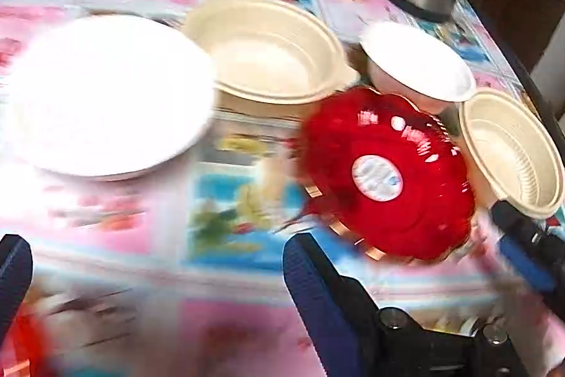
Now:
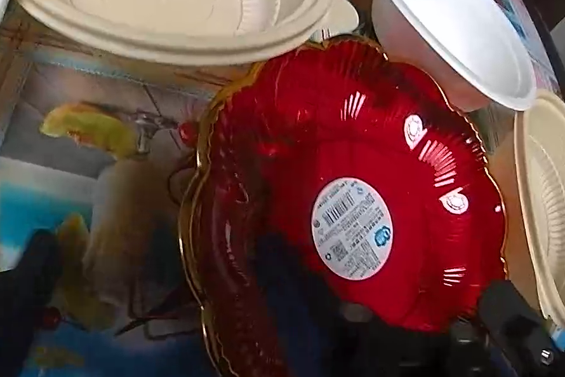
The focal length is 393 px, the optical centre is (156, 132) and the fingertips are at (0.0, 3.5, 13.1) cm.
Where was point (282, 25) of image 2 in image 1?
[320, 84]
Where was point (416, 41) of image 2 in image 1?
[393, 81]
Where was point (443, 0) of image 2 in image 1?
[406, 57]
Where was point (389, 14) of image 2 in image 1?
[376, 70]
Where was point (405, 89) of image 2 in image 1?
[392, 107]
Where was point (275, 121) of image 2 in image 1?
[328, 131]
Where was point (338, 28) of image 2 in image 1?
[349, 82]
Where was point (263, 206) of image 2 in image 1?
[331, 172]
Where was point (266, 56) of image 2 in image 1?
[316, 99]
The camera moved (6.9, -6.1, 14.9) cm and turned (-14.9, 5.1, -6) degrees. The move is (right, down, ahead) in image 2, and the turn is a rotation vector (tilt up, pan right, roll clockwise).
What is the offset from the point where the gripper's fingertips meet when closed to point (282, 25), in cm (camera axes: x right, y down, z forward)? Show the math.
Same point in image 1: (320, 84)
Lens distortion: noticeable, but triangulation still works here
Corrected for the turn = (320, 84) rotated by (14.9, -5.1, 6) degrees = (299, -5)
Parallax in y = -5 - 25 = -30 px
Pixels from centre = -5 - 132 = -137 px
Depth = (focal length * move down - pixels from centre * move ahead) / parallax = (393 * (-6.1) - (-137) * 14.9) / (-30) = (-2397.3 - (-2041.3)) / (-30) = -356 / (-30) = 11.9 cm
Right of the camera ~ 4.1 cm
Down from the camera ~ -3.5 cm
Offset = (right, down, depth) - fingertips = (4.1, -3.5, 11.9) - (0.0, 3.5, 13.1) = (4.1, -7.0, -1.2) cm
Between the fingers? no
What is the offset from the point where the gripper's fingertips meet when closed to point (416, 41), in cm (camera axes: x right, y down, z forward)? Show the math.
Same point in image 1: (393, 81)
Lens distortion: too large to triangulate
Depth ~ 14.6 cm
Right of the camera ~ 11.8 cm
Down from the camera ~ -4.1 cm
Offset = (right, down, depth) - fingertips = (11.8, -4.1, 14.6) - (0.0, 3.5, 13.1) = (11.8, -7.6, 1.5) cm
Between the fingers? no
